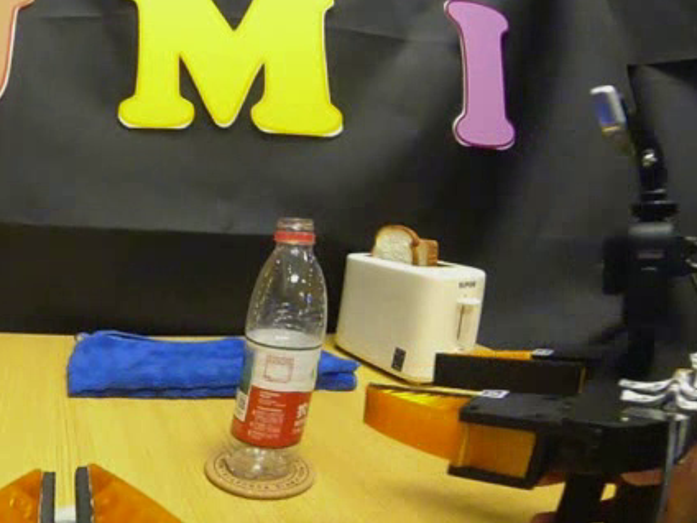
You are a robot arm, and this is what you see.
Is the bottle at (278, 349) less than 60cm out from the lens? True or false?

true

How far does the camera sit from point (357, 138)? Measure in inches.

32.1

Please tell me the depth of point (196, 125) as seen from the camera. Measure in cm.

71.8

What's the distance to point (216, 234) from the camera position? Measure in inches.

28.4

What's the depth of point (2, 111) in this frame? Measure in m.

0.598

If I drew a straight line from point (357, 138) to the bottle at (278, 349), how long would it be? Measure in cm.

54.0

